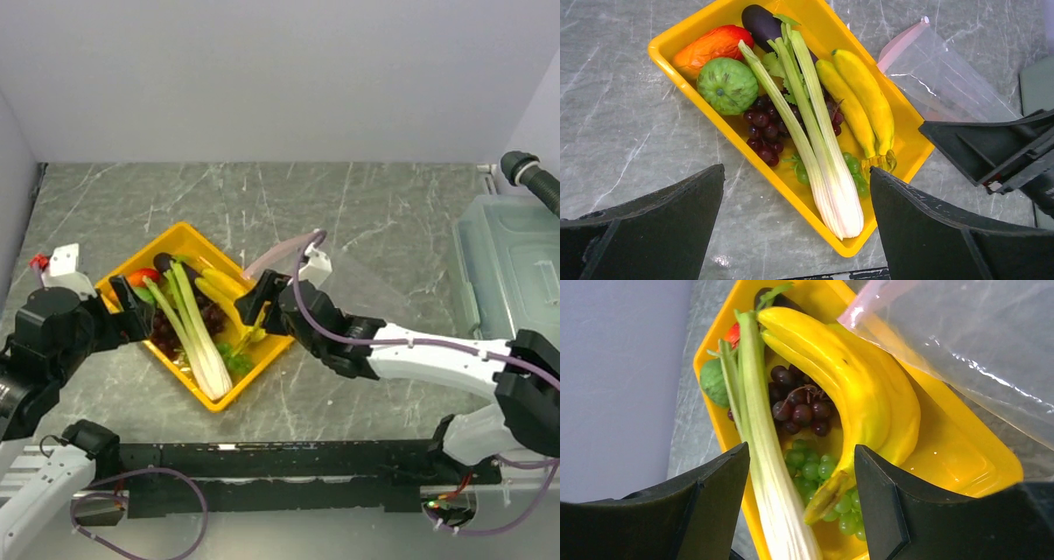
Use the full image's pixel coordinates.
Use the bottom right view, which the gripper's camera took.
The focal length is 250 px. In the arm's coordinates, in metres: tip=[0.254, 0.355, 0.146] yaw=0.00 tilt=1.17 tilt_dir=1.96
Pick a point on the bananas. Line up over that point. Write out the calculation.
Bananas: at (852, 379)
Where the gripper would land: (897, 452)
Error right in the picture ≈ -0.001 m
Error up in the picture ≈ 0.056 m
Picture right, in the arm's axes = (cos(yaw), sin(yaw)) = (cos(0.00), sin(0.00)) = (1.000, 0.000)
Picture up, in the arm's axes = (-sin(yaw), cos(yaw)) = (0.000, 1.000)
Move = error right × picture right + error up × picture up = -0.001 × (1.000, 0.000) + 0.056 × (0.000, 1.000) = (-0.001, 0.056) m
New position = tip + move = (0.254, 0.355) + (-0.001, 0.056) = (0.253, 0.411) m
Length of the move = √((-0.001)² + 0.056²) = 0.056 m
Lined up before the move (within 0.02 m)? 0.056 ≥ 0.02, so no
